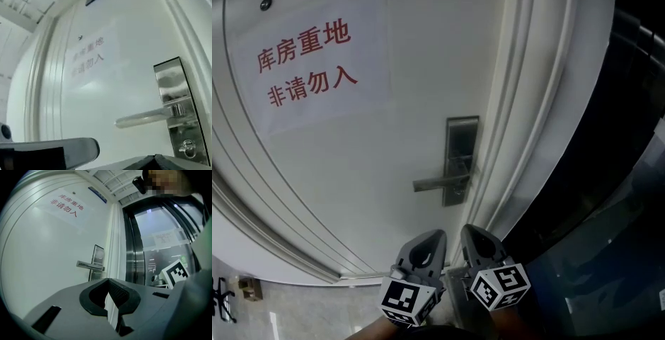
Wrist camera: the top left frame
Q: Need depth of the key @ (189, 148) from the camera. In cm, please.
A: 16.0
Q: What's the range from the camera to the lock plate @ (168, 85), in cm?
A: 22.8
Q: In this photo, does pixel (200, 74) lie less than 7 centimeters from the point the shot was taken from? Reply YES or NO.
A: NO
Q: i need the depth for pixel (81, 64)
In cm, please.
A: 49.6
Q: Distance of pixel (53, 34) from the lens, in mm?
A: 922
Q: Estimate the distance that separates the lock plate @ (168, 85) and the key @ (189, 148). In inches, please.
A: 5.6
